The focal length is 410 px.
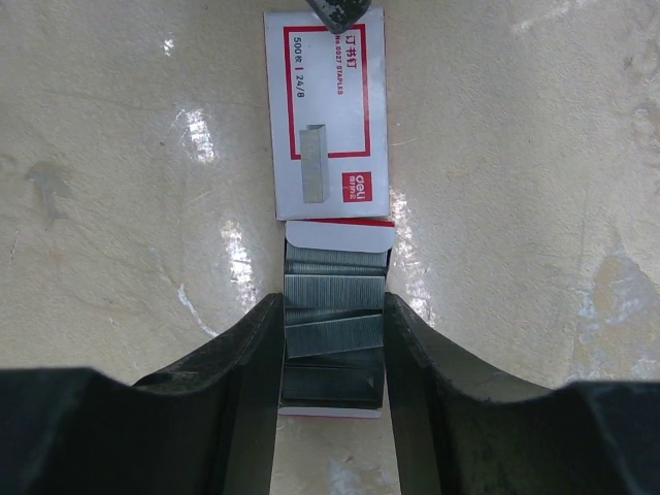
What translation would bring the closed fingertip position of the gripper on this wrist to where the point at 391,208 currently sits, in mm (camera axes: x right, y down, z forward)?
(21, -34, 0)

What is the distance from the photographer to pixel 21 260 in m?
0.15

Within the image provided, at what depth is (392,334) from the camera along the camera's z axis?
113mm

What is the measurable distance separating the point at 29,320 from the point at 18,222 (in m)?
0.04

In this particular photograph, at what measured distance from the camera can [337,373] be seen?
0.467ft

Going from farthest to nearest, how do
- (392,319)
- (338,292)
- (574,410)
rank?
(338,292) > (392,319) > (574,410)

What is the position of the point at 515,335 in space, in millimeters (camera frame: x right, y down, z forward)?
(69, 32, 158)

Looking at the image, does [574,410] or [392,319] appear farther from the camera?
[392,319]

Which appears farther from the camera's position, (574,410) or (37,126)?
(37,126)

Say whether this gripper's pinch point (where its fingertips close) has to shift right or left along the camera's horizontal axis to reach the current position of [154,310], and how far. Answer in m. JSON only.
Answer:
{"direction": "left", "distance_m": 0.068}

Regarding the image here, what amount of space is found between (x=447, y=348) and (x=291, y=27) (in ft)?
0.36

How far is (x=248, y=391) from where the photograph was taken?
7.8 cm

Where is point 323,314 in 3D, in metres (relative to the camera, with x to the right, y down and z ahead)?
(-0.005, 0.021, 0.141)

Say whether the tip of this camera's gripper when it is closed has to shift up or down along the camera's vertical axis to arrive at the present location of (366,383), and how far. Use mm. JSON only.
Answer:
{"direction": "down", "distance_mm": 28}

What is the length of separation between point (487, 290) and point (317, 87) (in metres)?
0.10

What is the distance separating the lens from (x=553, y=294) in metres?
0.16

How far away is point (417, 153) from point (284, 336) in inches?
3.15

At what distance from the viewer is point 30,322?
152 mm

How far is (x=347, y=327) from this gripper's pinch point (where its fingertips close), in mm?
12

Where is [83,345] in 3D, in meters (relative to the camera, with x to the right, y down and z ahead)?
(-0.098, 0.035, 0.154)

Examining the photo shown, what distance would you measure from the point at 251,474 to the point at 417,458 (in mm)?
34

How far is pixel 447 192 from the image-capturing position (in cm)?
14.9

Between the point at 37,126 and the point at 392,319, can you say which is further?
the point at 37,126

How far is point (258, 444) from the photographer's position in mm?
89

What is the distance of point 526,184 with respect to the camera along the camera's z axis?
0.491 feet

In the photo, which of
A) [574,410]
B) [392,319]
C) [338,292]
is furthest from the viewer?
[338,292]

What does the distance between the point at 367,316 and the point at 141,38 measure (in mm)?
124
